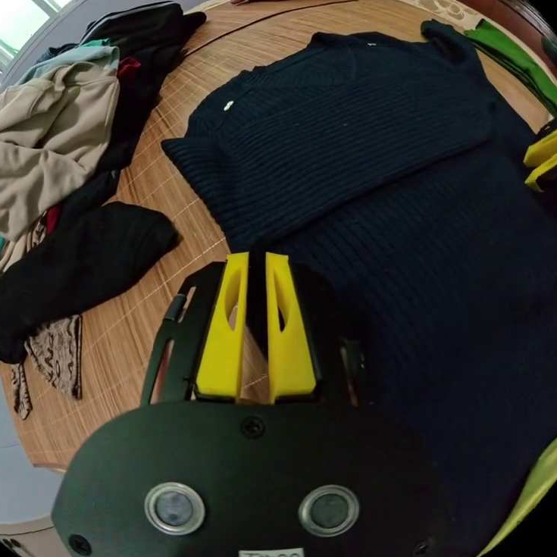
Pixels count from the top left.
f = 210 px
1. the depth at the spot at pixel column 323, row 232? Answer in mm.
Along the camera's viewing axis, the spot at pixel column 323, row 232 is 212 mm out.
2. Could you estimate how far the spot at pixel column 329, row 192 is from the camera? Answer in mm.
The depth at the spot at pixel column 329, row 192 is 213 mm.
3. Compute the depth of the spot at pixel column 104, row 335 in camera coordinates. Answer in mm.
The camera is separated from the spot at pixel column 104, row 335 by 254 mm.
4. Tell me which of the spot at pixel column 411, row 392 and the spot at pixel column 85, row 317 sits nearer to the lens.
Of the spot at pixel column 411, row 392 and the spot at pixel column 85, row 317, the one in front from the camera's view is the spot at pixel column 411, row 392.
5. How far off is the spot at pixel column 260, row 94 from whoever took this picture? Answer in mm.
As far as I can tell, the spot at pixel column 260, row 94 is 272 mm from the camera.
6. From where this photo was taken, how far away is the spot at pixel column 328, row 243? Answer in mm.
The estimated depth of the spot at pixel column 328, row 243 from the camera is 209 mm.
7. If you stretched a string from the spot at pixel column 104, row 335 straight to the spot at pixel column 260, row 94, how long would it be? Answer in mm.
A string stretched from the spot at pixel column 104, row 335 to the spot at pixel column 260, row 94 would measure 466 mm.
